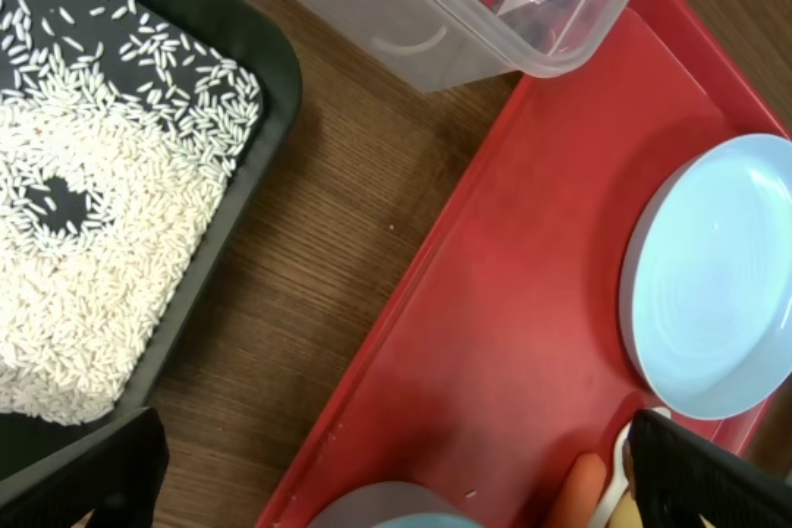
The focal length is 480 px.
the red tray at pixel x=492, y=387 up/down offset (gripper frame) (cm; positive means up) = -10.9
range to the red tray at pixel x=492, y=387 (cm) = 27.0
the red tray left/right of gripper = right
